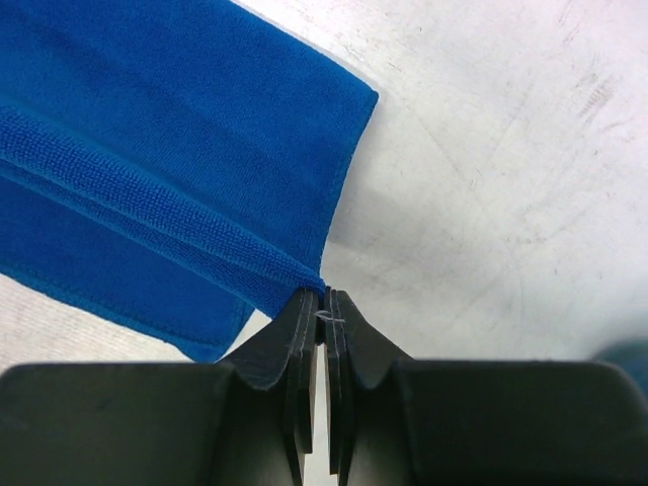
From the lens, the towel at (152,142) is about 8in away.
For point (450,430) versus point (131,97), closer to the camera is point (450,430).
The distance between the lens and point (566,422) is 1in.
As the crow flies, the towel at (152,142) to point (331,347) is 6in.
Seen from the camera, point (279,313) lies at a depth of 4in.
